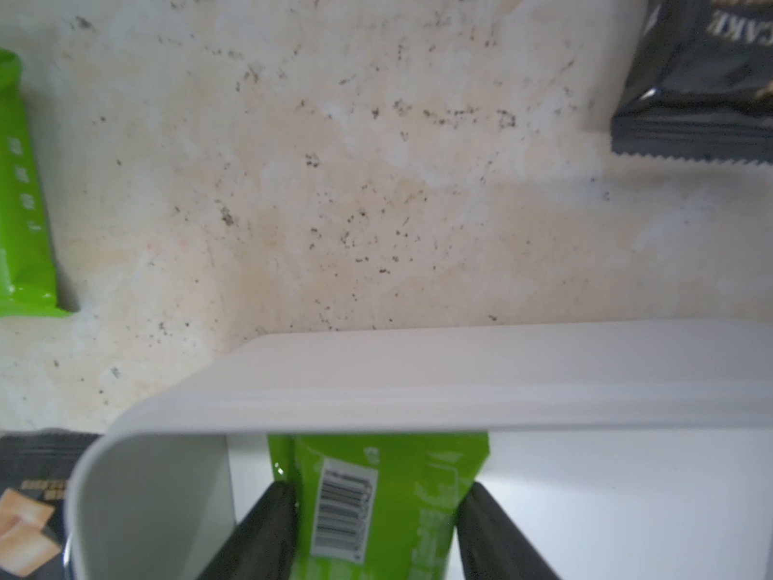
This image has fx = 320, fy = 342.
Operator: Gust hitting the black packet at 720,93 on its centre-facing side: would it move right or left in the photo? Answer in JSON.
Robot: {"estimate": "right"}
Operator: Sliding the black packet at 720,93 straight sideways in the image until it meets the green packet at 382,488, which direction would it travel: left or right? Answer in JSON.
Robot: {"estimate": "left"}
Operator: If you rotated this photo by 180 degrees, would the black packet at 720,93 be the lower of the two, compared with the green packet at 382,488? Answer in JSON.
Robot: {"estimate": "yes"}
